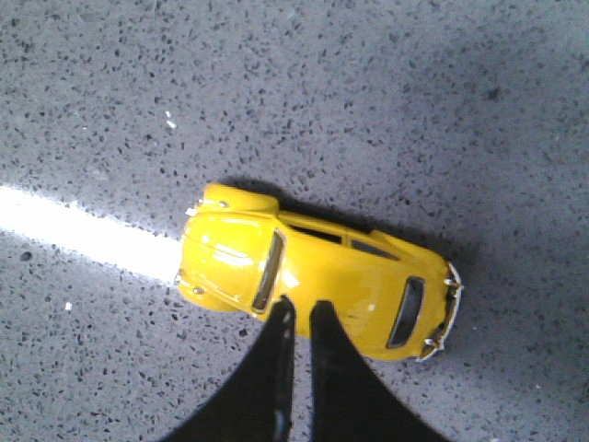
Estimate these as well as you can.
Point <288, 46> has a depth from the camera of 7 inches.
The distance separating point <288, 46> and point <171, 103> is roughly 2 inches.
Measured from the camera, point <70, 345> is 8 inches away.
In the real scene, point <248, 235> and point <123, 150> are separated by 3 inches, point to point.
